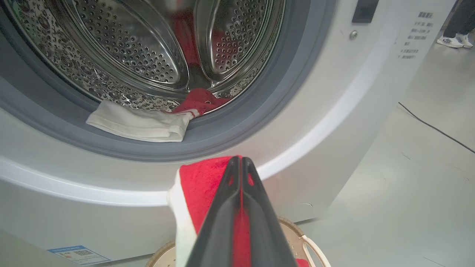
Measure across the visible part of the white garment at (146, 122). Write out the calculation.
Real size ≈ 11.0 cm
Endpoints: (88, 117), (186, 127)
Size in pixels = √((186 - 88)² + (127 - 117)²) = 99 px
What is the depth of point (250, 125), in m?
0.24
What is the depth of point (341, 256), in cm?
48.0
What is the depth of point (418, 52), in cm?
18.4
